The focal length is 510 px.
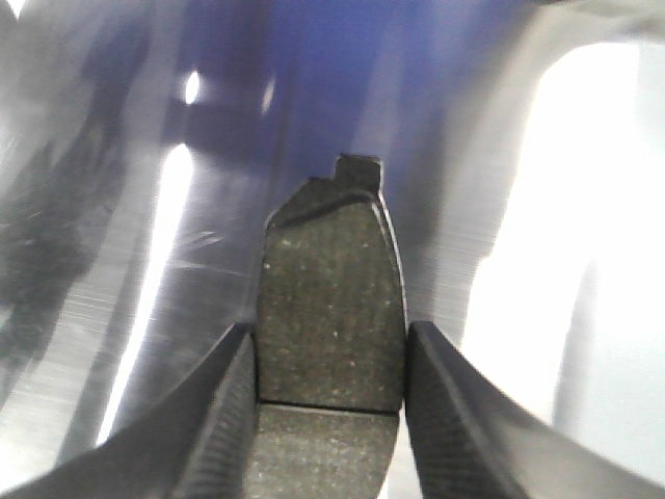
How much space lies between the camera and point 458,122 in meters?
0.398

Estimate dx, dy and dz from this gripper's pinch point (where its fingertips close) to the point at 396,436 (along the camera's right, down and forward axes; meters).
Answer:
(0.015, 0.018, 0.001)

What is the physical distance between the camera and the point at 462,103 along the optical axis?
401mm

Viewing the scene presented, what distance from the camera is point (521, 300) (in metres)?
0.380

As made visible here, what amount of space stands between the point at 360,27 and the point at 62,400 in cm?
34.3

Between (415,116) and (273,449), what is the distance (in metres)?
0.319

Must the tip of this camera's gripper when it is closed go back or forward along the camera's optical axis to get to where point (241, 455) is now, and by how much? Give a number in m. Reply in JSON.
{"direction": "back", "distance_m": 0.019}

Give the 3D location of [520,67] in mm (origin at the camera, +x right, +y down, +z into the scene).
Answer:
(149, -131, 409)

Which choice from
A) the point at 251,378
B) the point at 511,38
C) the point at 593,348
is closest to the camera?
the point at 251,378

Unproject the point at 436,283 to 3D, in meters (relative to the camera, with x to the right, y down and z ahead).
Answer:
(0.077, 0.037, 0.377)

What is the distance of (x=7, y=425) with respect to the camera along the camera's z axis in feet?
1.097

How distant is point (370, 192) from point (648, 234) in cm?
34.9

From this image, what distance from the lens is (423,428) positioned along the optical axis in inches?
4.04

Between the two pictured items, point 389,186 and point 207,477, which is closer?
point 207,477

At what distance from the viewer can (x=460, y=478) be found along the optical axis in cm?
7.8

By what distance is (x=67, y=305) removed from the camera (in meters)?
0.349

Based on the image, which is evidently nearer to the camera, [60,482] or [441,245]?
[60,482]

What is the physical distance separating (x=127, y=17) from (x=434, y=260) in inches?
11.57

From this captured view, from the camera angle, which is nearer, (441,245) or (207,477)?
(207,477)

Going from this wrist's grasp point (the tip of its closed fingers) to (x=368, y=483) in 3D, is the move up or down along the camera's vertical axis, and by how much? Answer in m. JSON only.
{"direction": "down", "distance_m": 0.031}

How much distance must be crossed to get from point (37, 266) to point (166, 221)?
0.292 feet

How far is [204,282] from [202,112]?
4.98 inches

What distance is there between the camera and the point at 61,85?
0.377m

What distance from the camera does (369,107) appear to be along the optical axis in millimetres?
396

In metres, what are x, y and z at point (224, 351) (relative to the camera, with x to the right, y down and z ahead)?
(-0.021, 0.023, 0.101)

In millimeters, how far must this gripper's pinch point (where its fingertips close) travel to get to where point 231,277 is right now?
248

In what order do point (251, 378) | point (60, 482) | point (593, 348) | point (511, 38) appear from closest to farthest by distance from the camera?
point (60, 482) < point (251, 378) < point (593, 348) < point (511, 38)
